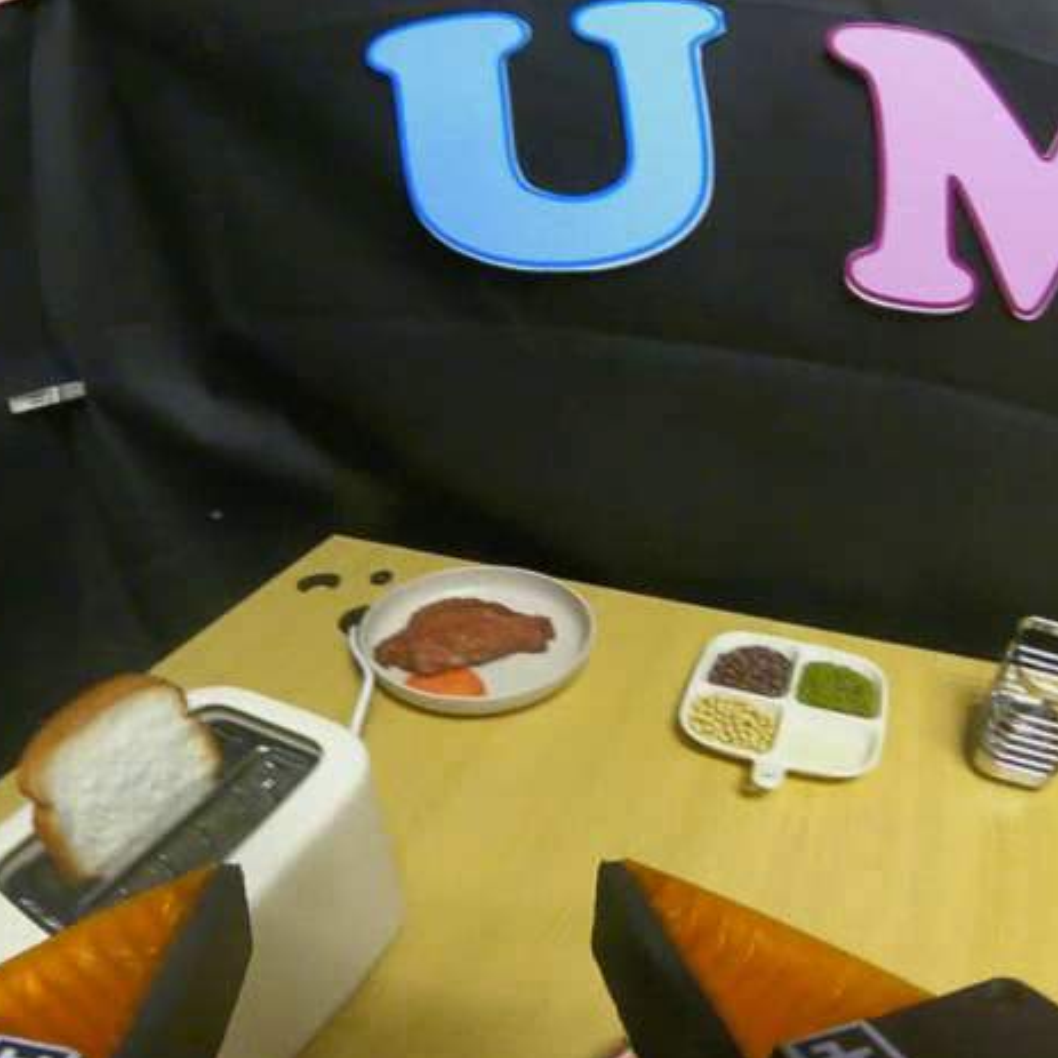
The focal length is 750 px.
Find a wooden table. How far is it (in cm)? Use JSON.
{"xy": [1004, 880], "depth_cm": 34.0}
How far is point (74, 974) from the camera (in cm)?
9.5
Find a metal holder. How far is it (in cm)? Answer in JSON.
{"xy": [1034, 709], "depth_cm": 40.7}
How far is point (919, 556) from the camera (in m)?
0.593
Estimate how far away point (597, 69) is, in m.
0.477
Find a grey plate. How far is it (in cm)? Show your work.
Pixel: (544, 675)
Edge pixels: (348, 640), (592, 640)
Span in the image = 592 - 348 = 244 px
Real span ~ 20.8 cm
Depth = focal length * real span / span in the image = 750 * 20.8 / 244 = 63.9 cm
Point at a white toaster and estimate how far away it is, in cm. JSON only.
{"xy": [293, 860], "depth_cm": 25.7}
